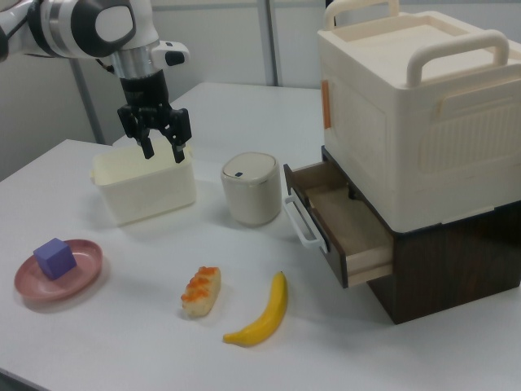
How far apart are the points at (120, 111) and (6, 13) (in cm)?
24.8
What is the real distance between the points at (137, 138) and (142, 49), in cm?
19.2
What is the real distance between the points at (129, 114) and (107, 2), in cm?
24.6
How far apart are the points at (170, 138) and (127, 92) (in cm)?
11.0
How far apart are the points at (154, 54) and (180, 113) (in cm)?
10.8
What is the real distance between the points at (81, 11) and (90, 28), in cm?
2.4
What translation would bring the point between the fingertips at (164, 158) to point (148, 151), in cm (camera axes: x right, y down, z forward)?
-3.3, -1.3, 0.7
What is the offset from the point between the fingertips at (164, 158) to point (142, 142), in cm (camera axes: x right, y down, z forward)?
-4.1, -2.8, -1.1
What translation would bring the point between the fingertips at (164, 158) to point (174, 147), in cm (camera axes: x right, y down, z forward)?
2.6, -1.6, -4.3
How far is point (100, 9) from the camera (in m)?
0.69
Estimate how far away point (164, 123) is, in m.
0.88
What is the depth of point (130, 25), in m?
0.75
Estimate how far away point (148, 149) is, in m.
0.95
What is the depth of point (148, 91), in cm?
83.9
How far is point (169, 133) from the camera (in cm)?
88.9
